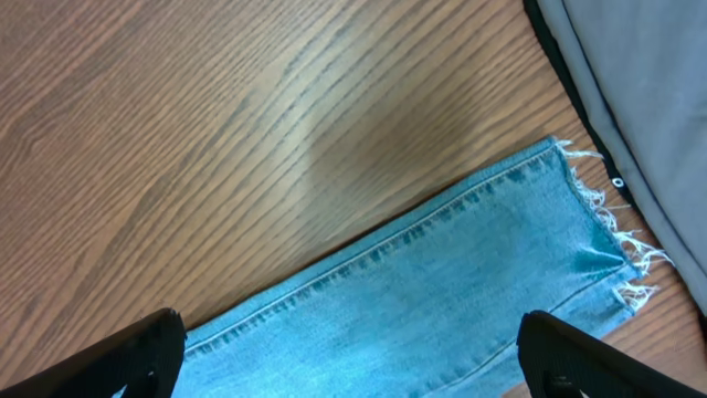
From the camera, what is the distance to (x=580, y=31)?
23.0 centimetres

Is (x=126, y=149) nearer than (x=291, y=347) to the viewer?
Yes

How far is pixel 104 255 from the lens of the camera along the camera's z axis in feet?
0.977

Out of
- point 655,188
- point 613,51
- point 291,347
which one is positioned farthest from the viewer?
point 291,347

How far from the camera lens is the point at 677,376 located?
305 millimetres

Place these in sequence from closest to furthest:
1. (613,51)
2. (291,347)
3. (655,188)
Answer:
(613,51) → (655,188) → (291,347)

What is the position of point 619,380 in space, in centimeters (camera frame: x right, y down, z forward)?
(4.6, 3.2, 6.1)

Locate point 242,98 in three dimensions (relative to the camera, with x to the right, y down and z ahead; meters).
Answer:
(-0.078, -0.071, 0.259)

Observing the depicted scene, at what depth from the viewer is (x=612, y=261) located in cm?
27.8

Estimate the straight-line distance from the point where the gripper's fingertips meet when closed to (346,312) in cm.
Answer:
21.2

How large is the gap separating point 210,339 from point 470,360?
0.226 metres

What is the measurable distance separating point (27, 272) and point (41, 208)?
0.208 feet

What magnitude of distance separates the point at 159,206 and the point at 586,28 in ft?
1.082

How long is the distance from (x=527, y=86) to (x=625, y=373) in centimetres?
22.9

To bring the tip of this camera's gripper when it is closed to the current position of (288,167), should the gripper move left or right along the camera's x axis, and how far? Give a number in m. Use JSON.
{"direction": "left", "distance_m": 0.046}

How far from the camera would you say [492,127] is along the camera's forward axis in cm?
25.7

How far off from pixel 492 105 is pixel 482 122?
13 millimetres

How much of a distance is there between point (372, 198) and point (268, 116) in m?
0.098

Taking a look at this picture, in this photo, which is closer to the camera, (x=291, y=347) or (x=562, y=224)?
(x=562, y=224)

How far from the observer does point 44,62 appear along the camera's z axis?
259mm

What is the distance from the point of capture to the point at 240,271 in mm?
296

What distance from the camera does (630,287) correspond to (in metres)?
0.284

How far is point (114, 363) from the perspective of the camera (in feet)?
0.223

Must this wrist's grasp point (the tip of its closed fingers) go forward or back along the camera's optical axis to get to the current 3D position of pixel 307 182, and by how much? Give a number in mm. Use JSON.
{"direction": "forward", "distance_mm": 179}

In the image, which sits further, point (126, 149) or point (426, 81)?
point (126, 149)

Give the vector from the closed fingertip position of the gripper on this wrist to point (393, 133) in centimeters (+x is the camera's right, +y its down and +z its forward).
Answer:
(3.2, -8.2, 16.6)

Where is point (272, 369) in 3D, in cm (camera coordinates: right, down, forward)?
(-7.0, 15.4, 31.9)
